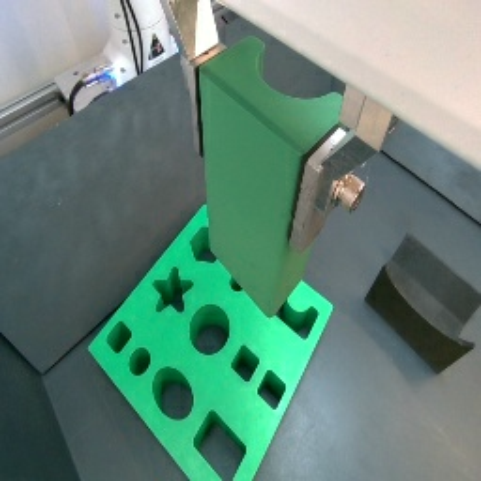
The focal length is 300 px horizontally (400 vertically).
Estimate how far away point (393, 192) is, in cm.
54.6
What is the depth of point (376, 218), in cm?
51.9
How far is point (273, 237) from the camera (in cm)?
14.2
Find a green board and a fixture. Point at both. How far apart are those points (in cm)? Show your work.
Green board: pixel (141, 320), depth ≈ 38.0 cm
Fixture: pixel (425, 301), depth ≈ 43.5 cm
Gap in the image plane ≈ 40.5 cm
Depth gap = 43.5 - 38.0 = 5.5 cm
Total distance = √(gap in the image plane² + depth gap²) = √(40.5² + 5.5²) = 40.9 cm
